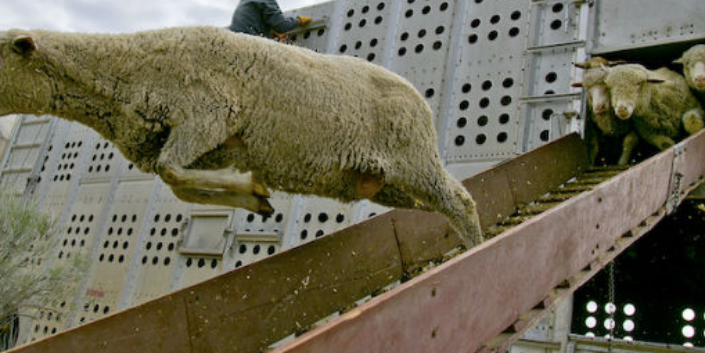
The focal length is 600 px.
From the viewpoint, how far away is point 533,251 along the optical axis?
2864 millimetres

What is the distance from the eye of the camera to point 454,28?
22.7ft

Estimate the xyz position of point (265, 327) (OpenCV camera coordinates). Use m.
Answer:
(-0.53, 0.91, 3.58)

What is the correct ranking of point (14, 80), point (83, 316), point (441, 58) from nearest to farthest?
point (14, 80), point (441, 58), point (83, 316)

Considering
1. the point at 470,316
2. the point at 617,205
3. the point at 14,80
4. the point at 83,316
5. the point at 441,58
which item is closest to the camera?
the point at 470,316

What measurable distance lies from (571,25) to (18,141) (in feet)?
33.4

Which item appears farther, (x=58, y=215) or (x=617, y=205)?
(x=58, y=215)

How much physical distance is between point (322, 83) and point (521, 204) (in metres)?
2.45

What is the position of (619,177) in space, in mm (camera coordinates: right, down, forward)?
(1573, 10, 3623)

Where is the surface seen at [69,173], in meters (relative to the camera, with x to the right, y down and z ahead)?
(-4.82, -0.05, 10.12)

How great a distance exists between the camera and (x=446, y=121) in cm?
655

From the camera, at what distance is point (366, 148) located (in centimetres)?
348

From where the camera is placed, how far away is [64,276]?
880 centimetres

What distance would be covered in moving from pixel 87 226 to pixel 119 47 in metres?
6.90

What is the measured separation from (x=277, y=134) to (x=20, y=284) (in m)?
7.44

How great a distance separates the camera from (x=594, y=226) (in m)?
3.39

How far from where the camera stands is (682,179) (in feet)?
14.5

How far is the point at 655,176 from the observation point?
13.4 feet

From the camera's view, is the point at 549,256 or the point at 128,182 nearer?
the point at 549,256

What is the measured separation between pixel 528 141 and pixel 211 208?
3.97 meters

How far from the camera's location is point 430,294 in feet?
7.24

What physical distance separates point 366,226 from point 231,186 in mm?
1344

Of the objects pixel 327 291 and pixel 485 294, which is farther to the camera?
pixel 327 291
